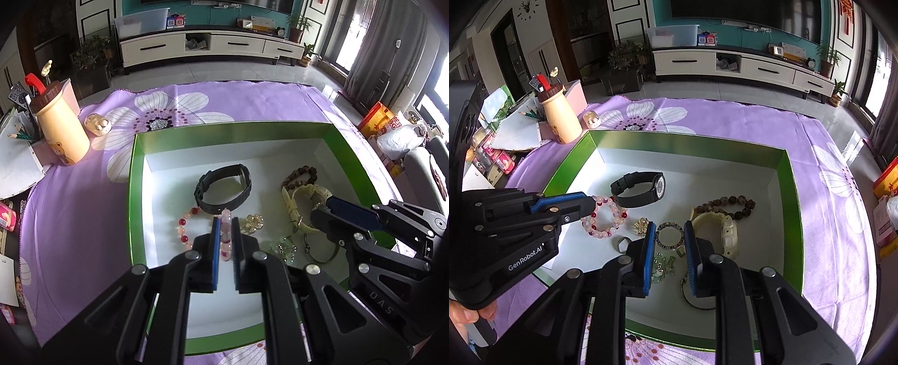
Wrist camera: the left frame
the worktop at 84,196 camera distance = 19.1 cm
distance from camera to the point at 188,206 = 20.6 cm
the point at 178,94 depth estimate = 33.9 cm
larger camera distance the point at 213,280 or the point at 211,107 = the point at 211,107
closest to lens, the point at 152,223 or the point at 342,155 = the point at 152,223
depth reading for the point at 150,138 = 17.6 cm
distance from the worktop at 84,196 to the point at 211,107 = 28.1 cm
